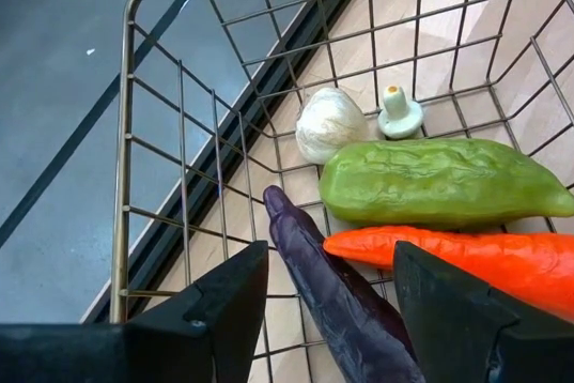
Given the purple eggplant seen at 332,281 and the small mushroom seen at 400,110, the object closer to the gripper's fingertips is the purple eggplant.
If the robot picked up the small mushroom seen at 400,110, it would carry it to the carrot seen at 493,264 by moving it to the right in the frame.
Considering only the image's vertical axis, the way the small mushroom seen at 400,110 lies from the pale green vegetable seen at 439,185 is up.
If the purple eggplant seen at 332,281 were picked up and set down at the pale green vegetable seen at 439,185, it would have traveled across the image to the right.
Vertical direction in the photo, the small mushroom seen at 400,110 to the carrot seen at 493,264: down.
